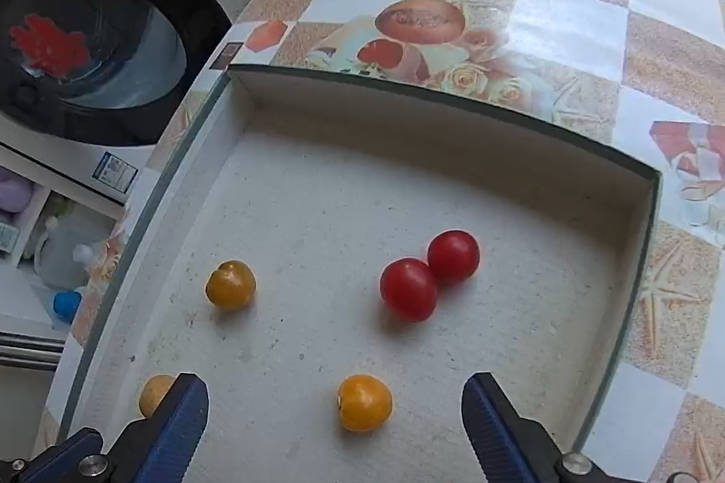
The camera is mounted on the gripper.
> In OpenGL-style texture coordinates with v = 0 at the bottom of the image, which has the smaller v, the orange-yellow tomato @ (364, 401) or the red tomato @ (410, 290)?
the orange-yellow tomato
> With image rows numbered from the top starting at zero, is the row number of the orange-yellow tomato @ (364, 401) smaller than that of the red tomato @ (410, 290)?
no
